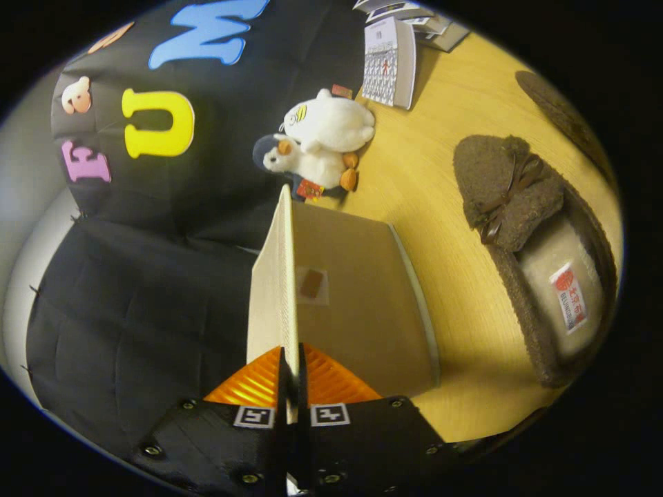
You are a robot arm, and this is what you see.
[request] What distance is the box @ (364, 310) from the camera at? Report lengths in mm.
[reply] 196
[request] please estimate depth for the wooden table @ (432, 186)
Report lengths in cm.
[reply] 27.6
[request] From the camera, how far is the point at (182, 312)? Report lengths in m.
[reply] 0.697
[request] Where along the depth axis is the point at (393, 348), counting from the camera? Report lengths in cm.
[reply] 18.5
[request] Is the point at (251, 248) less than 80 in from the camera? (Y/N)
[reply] Y
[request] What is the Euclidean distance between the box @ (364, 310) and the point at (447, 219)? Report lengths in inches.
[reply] 6.4
